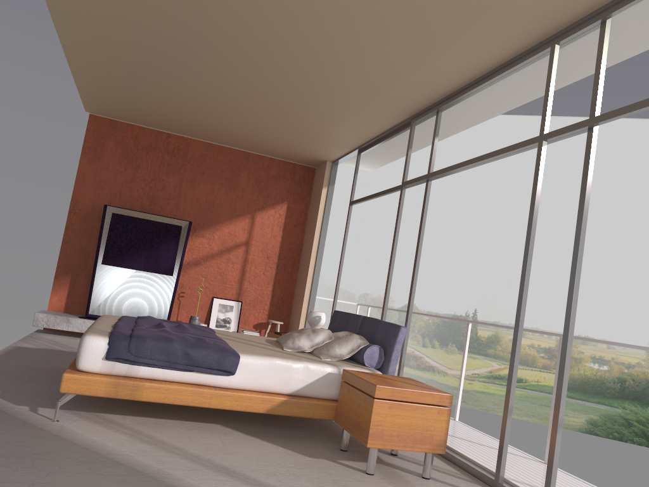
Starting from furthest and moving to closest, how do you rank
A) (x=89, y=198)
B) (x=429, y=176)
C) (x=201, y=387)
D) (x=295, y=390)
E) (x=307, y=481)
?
1. (x=89, y=198)
2. (x=429, y=176)
3. (x=295, y=390)
4. (x=201, y=387)
5. (x=307, y=481)

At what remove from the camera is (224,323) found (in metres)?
8.53

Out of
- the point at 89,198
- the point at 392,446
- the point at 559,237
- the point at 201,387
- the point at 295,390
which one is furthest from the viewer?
the point at 559,237

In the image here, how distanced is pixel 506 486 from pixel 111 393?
2631 millimetres

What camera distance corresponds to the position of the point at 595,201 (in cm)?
2282

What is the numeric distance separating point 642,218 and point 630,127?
12.4ft

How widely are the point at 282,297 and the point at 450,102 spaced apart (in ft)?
15.0

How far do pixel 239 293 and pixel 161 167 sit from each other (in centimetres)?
223

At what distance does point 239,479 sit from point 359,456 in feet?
3.74

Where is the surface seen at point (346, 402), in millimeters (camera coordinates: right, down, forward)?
(158, 1117, 3955)

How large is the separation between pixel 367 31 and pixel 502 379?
2118cm

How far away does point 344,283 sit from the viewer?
26.2 meters

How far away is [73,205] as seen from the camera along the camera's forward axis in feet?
26.3

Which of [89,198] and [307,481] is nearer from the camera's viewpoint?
[307,481]

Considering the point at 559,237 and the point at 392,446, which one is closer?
the point at 392,446

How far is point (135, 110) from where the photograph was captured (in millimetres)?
7659

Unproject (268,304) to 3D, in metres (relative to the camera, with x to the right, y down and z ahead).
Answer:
(-0.88, 0.95, 8.84)

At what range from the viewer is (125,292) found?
7.76 m

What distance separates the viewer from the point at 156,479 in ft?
9.42

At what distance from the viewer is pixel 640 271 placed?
71.7 ft

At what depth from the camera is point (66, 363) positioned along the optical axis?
5.64 meters

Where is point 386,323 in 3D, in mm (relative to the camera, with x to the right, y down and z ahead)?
(525, 682, 4778)

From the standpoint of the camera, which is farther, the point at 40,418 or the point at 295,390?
the point at 295,390
